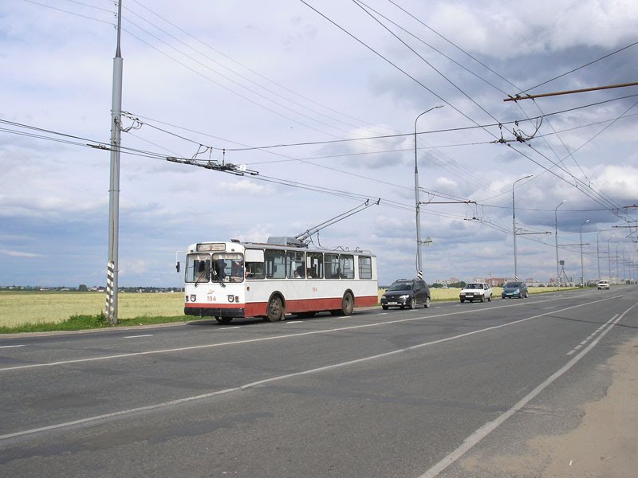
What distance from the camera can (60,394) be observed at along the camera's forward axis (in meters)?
7.94

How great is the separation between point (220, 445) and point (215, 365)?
208 inches

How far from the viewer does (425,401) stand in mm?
7895

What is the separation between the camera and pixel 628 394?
8.62m

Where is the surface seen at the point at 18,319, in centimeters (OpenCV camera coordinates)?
(-1433, 386, 2816)

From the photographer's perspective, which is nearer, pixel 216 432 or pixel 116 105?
pixel 216 432

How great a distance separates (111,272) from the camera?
71.5ft

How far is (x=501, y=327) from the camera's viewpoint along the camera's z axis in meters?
20.5

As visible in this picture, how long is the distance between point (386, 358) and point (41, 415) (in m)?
7.07

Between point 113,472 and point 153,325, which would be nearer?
point 113,472

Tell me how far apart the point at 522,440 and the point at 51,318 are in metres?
27.3

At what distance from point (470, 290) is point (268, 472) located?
4437 cm

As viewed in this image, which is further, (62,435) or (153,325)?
(153,325)

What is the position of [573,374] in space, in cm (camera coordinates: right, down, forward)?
(453, 240, 1048)

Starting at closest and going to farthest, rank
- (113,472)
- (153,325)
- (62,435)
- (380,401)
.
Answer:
(113,472), (62,435), (380,401), (153,325)

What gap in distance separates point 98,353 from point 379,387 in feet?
21.1

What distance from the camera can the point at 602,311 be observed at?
102ft

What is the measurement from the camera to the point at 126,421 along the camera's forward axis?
21.6 ft

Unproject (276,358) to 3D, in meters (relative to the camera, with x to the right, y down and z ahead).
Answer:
(-0.86, 2.41, 11.86)

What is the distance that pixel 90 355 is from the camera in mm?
11773

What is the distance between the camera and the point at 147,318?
2447cm

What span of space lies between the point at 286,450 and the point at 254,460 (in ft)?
1.41

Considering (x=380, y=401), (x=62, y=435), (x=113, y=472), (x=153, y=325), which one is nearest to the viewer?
(x=113, y=472)
